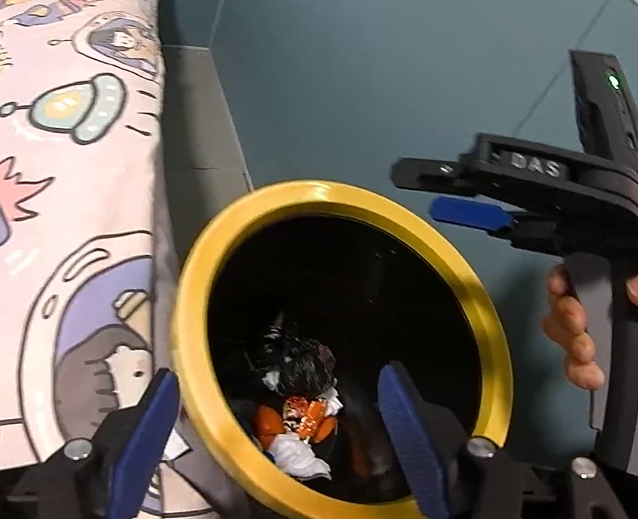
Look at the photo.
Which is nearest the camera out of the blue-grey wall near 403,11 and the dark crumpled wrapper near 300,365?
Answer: The dark crumpled wrapper
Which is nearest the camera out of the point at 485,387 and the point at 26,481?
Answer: The point at 26,481
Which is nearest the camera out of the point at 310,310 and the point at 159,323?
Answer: The point at 159,323
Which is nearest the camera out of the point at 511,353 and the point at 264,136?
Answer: The point at 511,353
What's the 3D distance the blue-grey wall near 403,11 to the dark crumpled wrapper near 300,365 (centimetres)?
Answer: 54.4 centimetres
